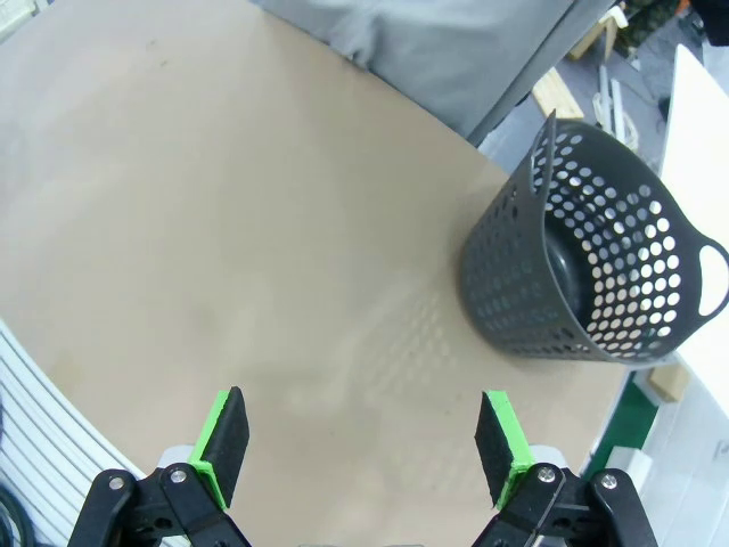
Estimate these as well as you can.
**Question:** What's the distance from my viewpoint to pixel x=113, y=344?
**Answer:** Roughly 39.7cm.

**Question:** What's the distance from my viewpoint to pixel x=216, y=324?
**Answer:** Roughly 42.9cm.

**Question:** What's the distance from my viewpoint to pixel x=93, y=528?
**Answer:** Roughly 7.1cm.

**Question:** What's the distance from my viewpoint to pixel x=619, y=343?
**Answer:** Roughly 41.8cm.

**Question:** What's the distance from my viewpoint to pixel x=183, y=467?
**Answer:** Roughly 9.7cm.

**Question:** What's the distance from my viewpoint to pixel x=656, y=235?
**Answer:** Roughly 39.9cm.

